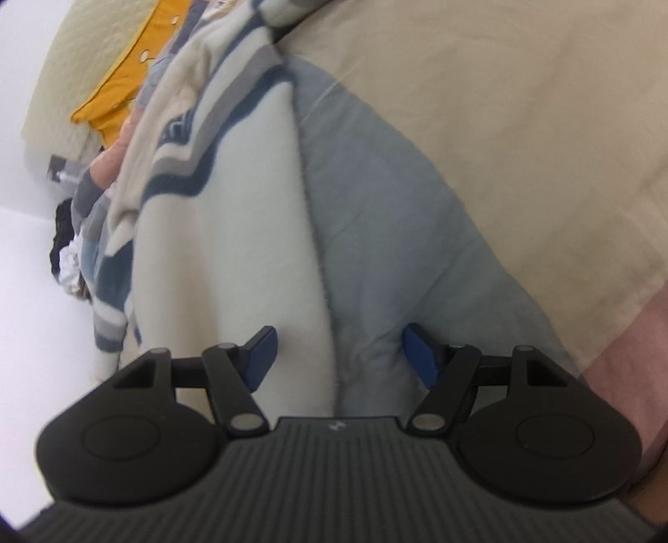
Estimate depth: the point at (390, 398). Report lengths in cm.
about 14.8 cm

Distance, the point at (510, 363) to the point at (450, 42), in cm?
about 19.4 cm

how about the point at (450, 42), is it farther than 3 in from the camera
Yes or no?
yes

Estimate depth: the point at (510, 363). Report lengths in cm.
about 8.0 cm

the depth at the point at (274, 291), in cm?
about 17.9 cm

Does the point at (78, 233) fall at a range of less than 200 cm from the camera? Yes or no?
yes

